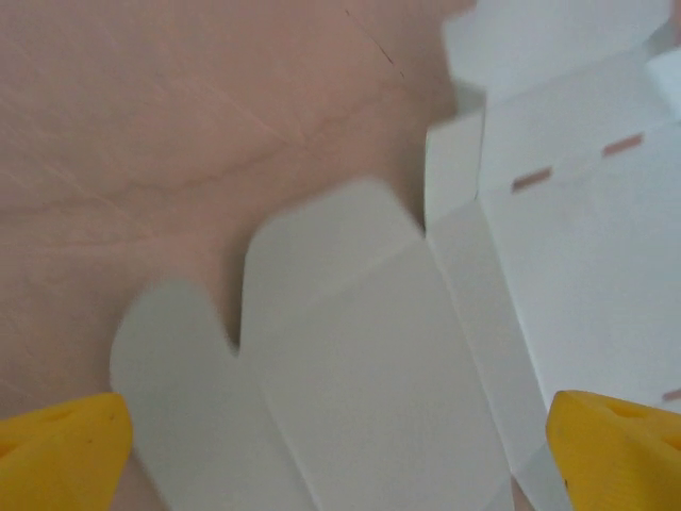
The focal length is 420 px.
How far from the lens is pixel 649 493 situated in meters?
0.065

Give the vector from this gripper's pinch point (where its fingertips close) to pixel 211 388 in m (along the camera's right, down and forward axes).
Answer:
(-0.044, 0.011, 0.054)

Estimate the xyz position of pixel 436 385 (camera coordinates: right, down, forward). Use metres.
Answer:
(0.049, 0.062, 0.201)

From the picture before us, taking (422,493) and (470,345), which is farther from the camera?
(470,345)

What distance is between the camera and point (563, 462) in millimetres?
88

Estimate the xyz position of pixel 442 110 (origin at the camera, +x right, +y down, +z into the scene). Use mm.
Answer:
(56, -77, 218)

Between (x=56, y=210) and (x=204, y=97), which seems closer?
(x=56, y=210)

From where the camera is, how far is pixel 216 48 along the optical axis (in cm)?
15.7

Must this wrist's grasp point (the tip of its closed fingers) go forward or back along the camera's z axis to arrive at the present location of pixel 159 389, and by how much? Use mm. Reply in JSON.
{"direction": "forward", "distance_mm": 45}

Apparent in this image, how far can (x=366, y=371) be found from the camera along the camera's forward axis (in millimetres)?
181

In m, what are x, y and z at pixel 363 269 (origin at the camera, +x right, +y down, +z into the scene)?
(0.013, 0.006, 0.184)

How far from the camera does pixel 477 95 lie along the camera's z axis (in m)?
0.197

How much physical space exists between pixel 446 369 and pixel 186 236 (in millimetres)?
137

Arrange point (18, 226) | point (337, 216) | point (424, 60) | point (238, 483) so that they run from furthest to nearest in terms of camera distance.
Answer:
point (424, 60) > point (337, 216) > point (238, 483) > point (18, 226)

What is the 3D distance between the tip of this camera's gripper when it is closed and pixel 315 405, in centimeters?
7.8

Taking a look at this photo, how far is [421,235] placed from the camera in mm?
203

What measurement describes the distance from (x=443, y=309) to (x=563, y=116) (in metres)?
0.111

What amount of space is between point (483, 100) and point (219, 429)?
18.2 centimetres

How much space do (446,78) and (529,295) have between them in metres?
0.128

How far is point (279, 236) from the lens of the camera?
6.47 inches

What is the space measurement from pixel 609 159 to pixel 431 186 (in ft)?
0.325

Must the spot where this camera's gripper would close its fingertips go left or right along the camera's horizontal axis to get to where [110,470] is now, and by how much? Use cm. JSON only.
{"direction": "left", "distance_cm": 4.8}

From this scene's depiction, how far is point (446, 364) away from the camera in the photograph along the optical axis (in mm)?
205

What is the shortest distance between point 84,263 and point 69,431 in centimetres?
7.0

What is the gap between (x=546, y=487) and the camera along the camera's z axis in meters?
0.239

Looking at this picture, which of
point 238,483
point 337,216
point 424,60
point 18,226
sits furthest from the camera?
point 424,60

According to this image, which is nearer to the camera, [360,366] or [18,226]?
[18,226]
